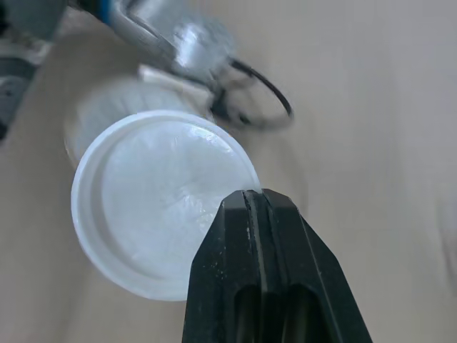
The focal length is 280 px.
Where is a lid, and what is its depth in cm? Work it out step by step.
Position in the image: (158, 215)
Opposite edges: (99, 270), (203, 119)
Size in the image = sqrt((203 - 99)^2 + (270 - 119)^2) = 183 px
Actual size: about 6.5 cm
Distance = focal length * actual size / size in the image = 280 * 6.5 / 183 = 9.9 cm
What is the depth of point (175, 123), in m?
0.10
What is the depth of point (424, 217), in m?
0.33
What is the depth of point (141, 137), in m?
0.10
